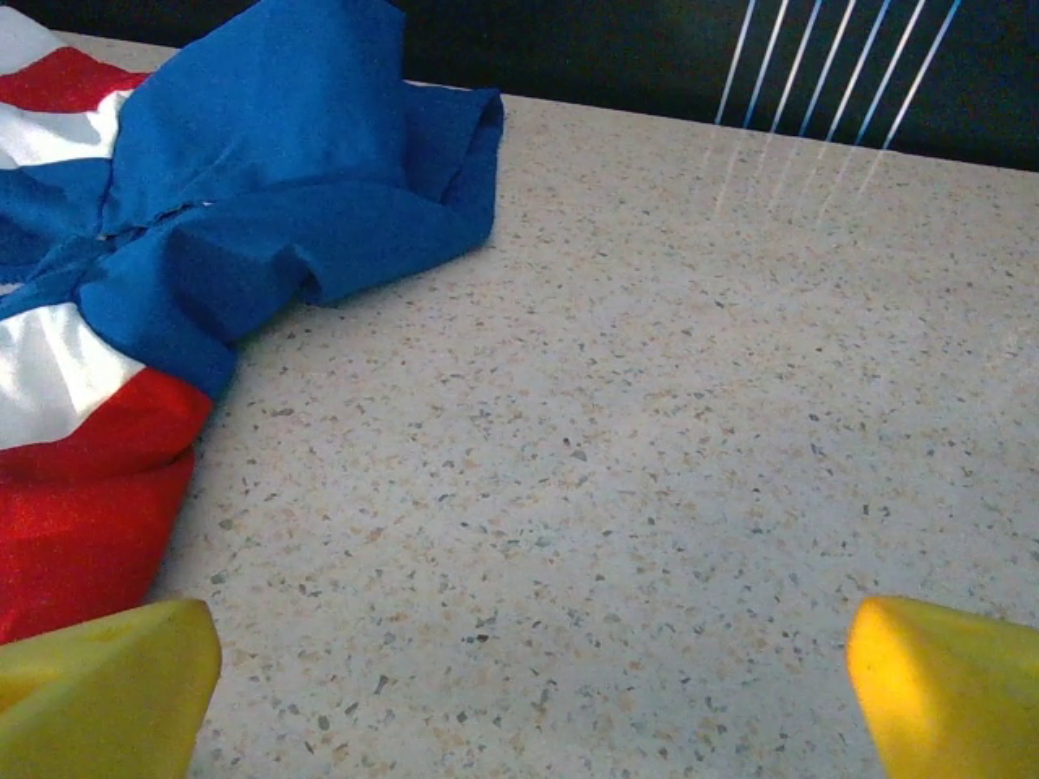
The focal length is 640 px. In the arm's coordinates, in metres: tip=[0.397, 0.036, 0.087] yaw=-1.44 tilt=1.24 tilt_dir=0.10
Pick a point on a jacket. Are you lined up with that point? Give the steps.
Jacket: at (244, 195)
Where the gripper would land if it went straight down: (501, 773)
Gap right in the image ~ -0.096 m
Gap up in the image ~ 0.165 m
Image right, in the arm's axes = (cos(yaw), sin(yaw)) = (cos(-1.44), sin(-1.44)) = (0.130, -0.991)
Image up, in the arm's axes = (-sin(yaw), cos(yaw)) = (0.991, 0.130)
Move = gap right * image right + gap up * image up = -0.096 * (0.130, -0.991) + 0.165 * (0.991, 0.130) = (0.151, 0.117) m
New position = tip + move = (0.397, 0.036) + (0.151, 0.117) = (0.548, 0.153) m
Distance to move = sqrt(0.151**2 + 0.117**2) = 0.191 m
Lined up (within 0.02 m)? 0.191 >= 0.02, so no
